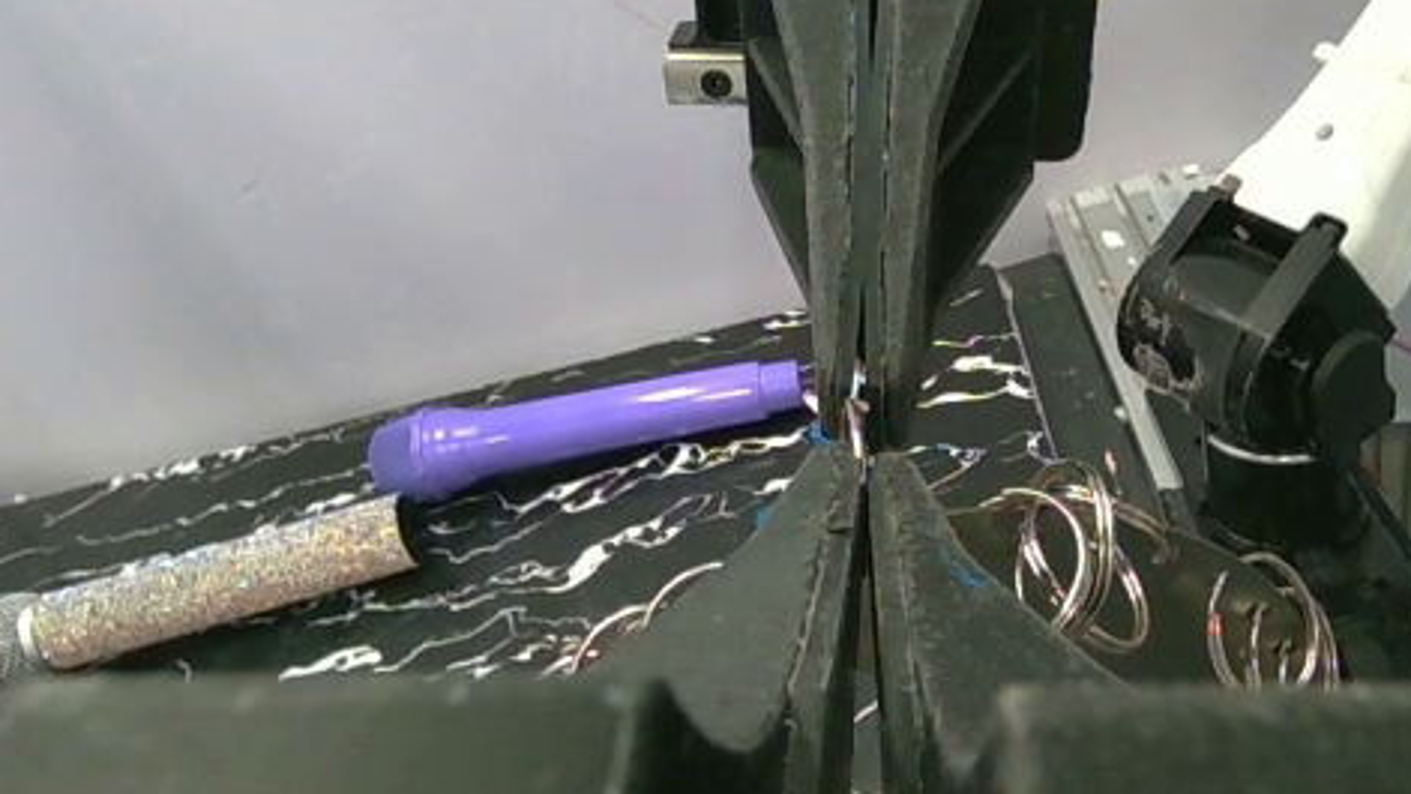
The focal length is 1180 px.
> Which half of the photo should I crop off to remove the glittery tube, right or left?
(a) right
(b) left
(b) left
> Should a rope on the glittery tube be pulled leftwards to centre it in the frame?
(a) yes
(b) no
(b) no
